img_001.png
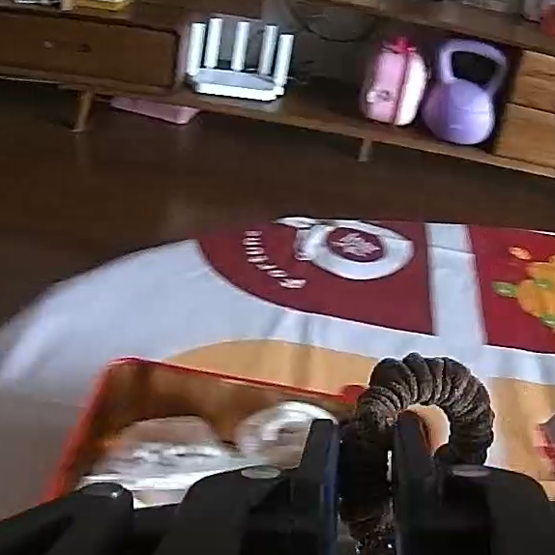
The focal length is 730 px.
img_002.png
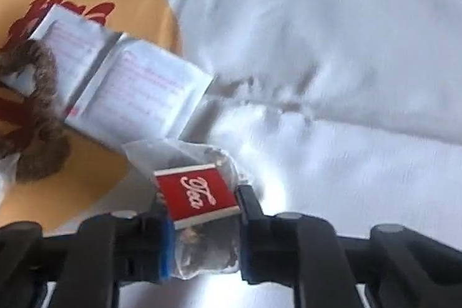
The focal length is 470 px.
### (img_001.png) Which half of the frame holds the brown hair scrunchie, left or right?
right

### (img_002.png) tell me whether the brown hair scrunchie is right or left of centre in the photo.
left

